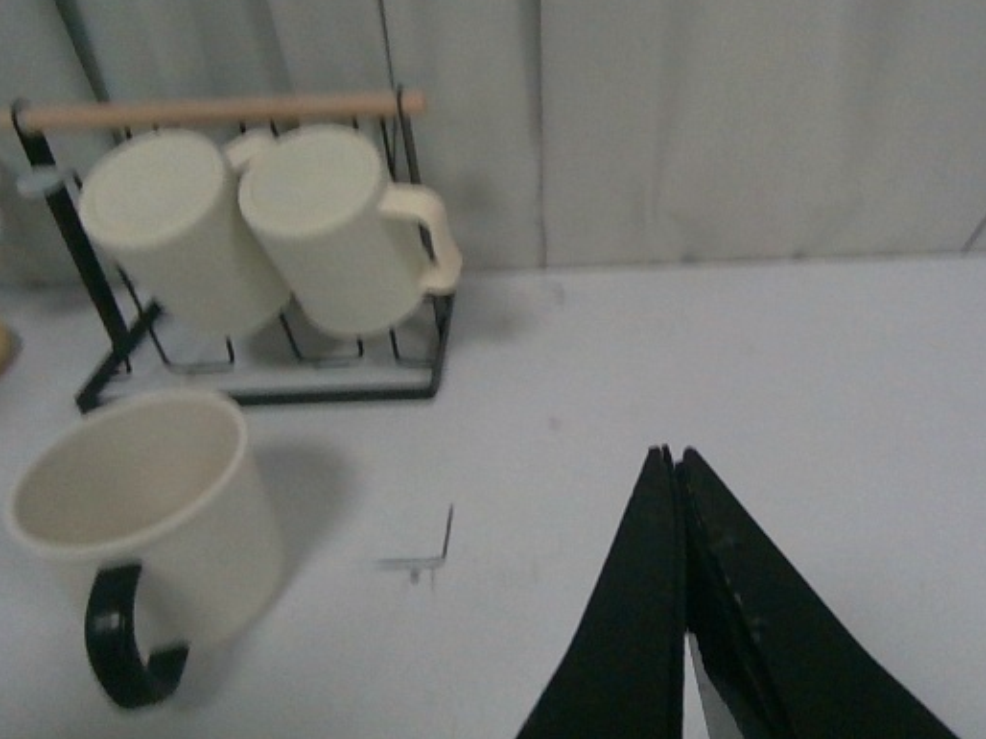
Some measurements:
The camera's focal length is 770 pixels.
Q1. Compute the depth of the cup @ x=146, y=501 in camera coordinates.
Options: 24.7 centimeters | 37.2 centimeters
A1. 37.2 centimeters

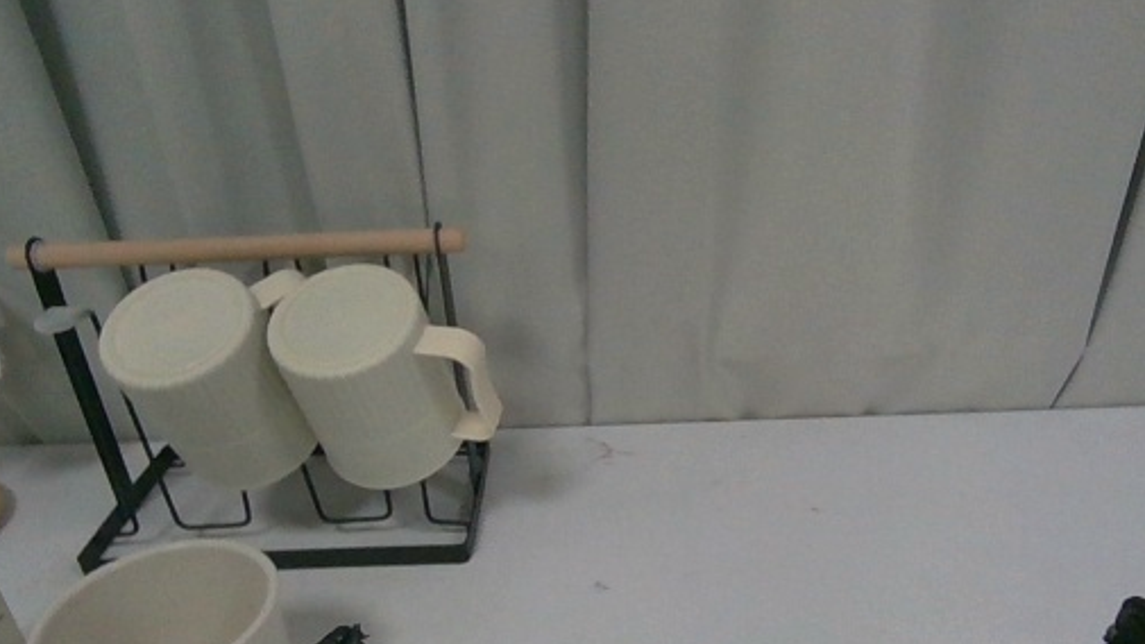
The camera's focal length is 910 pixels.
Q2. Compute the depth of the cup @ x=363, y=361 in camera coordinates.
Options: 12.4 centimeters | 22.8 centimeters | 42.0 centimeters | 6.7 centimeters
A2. 42.0 centimeters

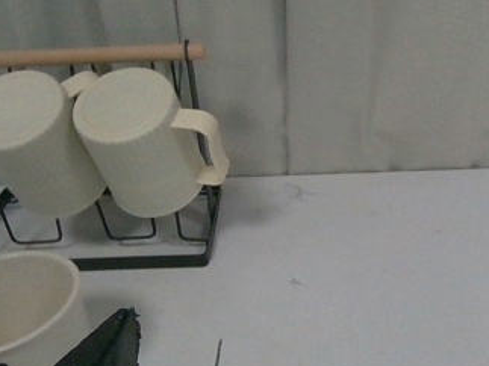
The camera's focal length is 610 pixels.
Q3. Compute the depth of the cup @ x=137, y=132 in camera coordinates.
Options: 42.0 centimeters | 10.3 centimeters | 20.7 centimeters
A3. 42.0 centimeters

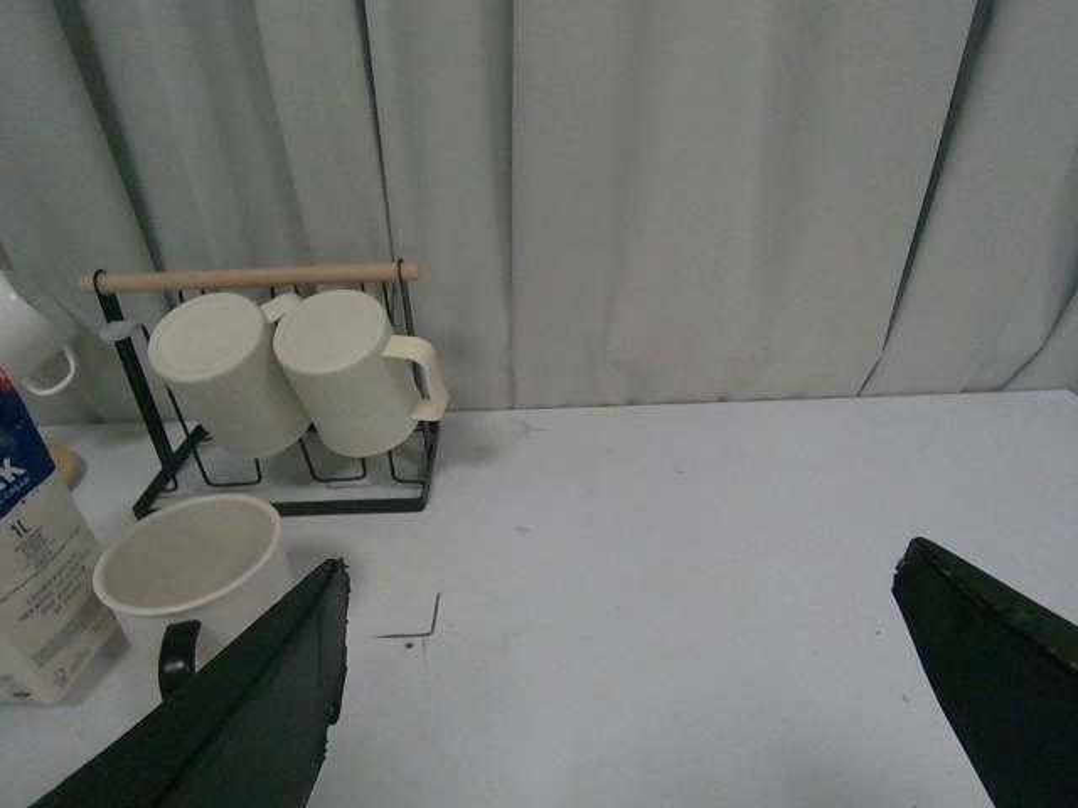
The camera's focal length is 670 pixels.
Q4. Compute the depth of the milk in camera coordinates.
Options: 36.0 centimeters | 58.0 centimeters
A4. 36.0 centimeters

